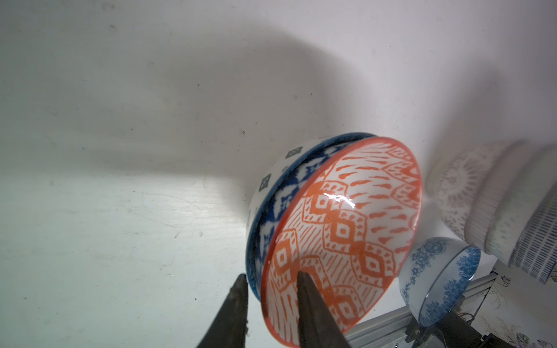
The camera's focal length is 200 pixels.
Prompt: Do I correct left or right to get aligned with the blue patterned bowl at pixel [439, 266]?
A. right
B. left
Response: A

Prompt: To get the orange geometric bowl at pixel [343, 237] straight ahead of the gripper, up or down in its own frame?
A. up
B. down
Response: B

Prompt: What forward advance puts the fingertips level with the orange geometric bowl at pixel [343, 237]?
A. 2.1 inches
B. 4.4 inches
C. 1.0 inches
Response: A

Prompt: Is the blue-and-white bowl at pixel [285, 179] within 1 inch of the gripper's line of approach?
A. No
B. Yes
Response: A

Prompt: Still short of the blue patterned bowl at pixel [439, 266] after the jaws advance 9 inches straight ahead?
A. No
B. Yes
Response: A

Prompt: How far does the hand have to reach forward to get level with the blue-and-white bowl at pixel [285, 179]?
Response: 0.6 inches

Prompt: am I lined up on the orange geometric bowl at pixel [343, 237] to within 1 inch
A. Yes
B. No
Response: B

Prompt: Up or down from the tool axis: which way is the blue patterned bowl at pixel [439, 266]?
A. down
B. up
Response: A

